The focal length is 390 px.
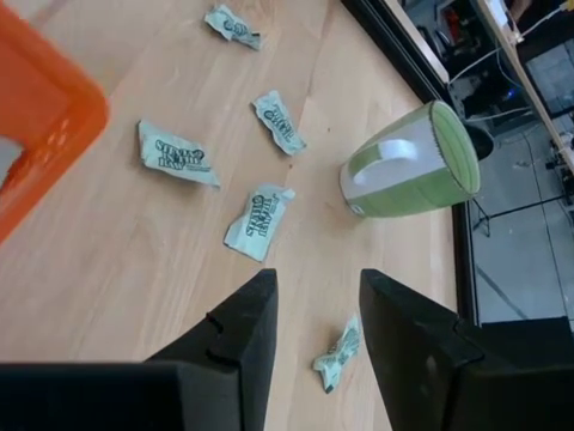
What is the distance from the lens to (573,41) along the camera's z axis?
76.29 inches

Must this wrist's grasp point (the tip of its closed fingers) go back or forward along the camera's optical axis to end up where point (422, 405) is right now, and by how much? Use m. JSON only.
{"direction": "back", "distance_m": 0.039}

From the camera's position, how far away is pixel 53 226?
185mm

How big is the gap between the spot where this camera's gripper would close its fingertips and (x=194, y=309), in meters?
0.138

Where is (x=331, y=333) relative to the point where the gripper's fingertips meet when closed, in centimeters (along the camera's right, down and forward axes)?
(2.7, 7.3, 19.6)

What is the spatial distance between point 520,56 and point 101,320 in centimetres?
248.9

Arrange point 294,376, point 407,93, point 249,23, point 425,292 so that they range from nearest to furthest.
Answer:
1. point 294,376
2. point 249,23
3. point 425,292
4. point 407,93

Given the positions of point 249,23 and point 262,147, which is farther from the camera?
point 249,23

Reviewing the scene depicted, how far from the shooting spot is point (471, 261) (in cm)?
51.2

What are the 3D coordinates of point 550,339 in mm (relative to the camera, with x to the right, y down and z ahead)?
(1598, 751, 2347)

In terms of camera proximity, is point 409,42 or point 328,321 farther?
point 409,42

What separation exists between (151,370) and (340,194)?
0.343m

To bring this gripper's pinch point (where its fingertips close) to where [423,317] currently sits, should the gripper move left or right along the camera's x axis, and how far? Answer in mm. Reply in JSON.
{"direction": "right", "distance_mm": 18}

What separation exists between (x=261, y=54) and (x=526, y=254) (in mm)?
4054

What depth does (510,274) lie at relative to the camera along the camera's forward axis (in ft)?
10.675

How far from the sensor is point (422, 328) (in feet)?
0.229

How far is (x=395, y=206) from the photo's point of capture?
0.342 meters

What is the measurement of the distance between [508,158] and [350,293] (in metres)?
4.728

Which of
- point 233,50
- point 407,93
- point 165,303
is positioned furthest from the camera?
point 407,93

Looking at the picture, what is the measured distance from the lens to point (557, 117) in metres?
2.335

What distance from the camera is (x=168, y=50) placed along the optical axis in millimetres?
270

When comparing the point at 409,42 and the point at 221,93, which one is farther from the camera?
the point at 409,42

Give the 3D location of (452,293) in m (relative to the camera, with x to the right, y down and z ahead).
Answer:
(0.206, 0.098, 0.483)

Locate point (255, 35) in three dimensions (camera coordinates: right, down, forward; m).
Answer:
(-0.027, -0.154, 0.331)

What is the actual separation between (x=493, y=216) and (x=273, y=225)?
345.0cm

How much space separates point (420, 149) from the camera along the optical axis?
30.0 centimetres

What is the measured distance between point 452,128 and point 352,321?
7.24 inches
